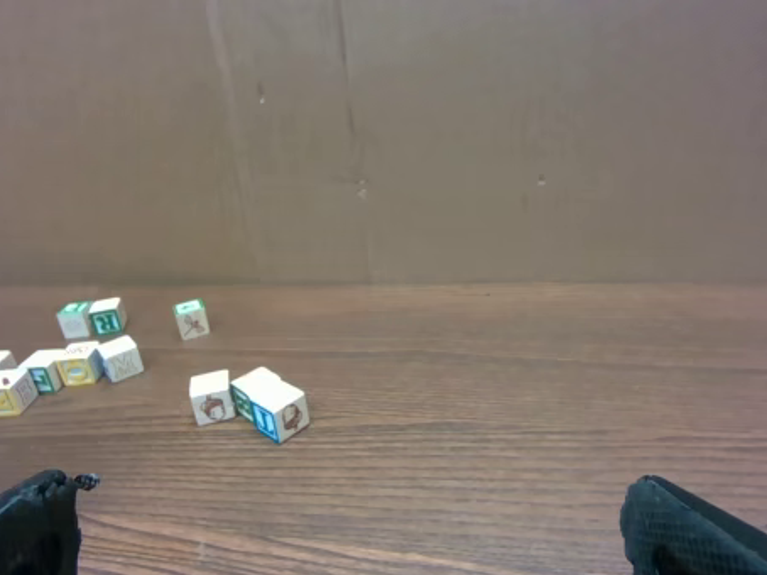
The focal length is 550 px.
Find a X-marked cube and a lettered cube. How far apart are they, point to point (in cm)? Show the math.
X-marked cube: at (81, 357), depth: about 50.3 cm
Lettered cube: at (208, 386), depth: about 43.3 cm
Offset across the image: about 13.8 cm
Depth offset = 50.3 - 43.3 = 7.0 cm
Total distance = sqrt(offset across the image^2 + depth offset^2) = sqrt(13.8^2 + 7.0^2) = 15.5 cm
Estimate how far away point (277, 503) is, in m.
0.352
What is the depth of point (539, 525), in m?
0.314
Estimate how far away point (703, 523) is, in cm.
7.4
